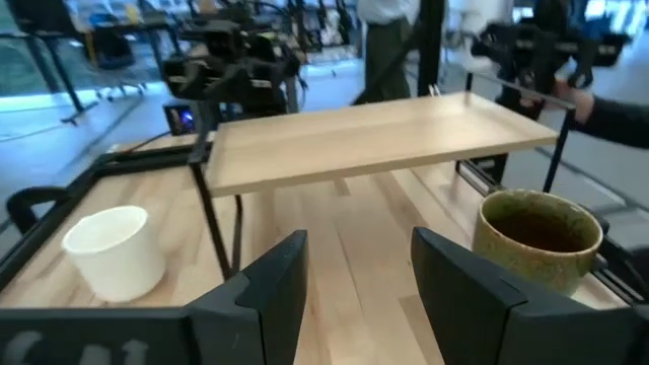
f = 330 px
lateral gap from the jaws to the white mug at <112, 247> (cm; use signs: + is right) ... -24.4
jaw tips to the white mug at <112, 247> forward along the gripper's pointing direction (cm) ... 21.0
